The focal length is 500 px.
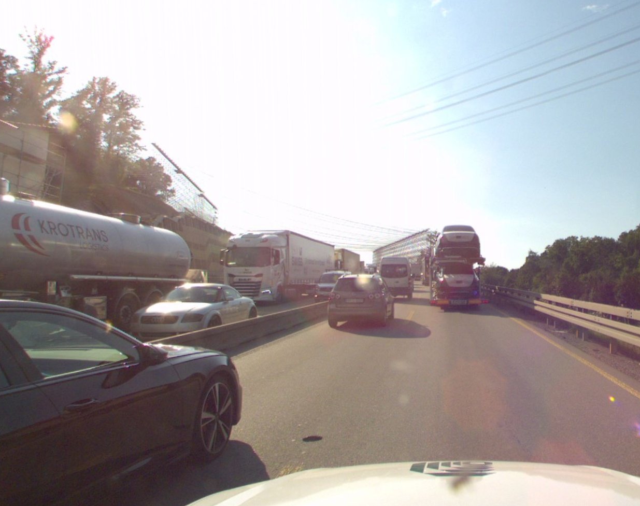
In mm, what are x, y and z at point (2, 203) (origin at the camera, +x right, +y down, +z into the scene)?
(-6036, -945, 11959)

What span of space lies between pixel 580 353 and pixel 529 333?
11.7 ft

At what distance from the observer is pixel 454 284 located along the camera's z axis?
20.4m

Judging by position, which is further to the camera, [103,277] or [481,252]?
[481,252]

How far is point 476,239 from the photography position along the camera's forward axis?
20195 mm

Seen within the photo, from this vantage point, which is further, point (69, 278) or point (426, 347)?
point (69, 278)

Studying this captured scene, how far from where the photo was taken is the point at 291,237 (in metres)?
29.8

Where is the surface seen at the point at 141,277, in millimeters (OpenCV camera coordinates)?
(-4998, 752, 16674)

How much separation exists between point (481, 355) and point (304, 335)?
18.7ft

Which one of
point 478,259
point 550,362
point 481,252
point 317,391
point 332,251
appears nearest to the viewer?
point 317,391

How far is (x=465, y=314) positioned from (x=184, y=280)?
401 inches

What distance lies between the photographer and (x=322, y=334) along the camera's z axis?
44.5ft

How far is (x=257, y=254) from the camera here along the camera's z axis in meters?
28.9

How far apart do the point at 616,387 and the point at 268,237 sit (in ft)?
72.7

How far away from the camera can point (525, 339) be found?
1089cm

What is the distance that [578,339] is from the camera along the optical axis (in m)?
10.8

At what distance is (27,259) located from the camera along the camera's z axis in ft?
40.8

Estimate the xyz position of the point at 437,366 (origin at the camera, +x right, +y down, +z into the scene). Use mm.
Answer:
(1988, 1873, 8146)

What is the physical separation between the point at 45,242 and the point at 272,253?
571 inches

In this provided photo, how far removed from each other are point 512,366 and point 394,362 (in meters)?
2.11

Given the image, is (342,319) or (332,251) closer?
(342,319)

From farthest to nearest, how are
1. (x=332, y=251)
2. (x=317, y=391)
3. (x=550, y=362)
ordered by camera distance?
(x=332, y=251)
(x=550, y=362)
(x=317, y=391)

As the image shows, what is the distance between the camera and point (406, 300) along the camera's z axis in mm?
30084
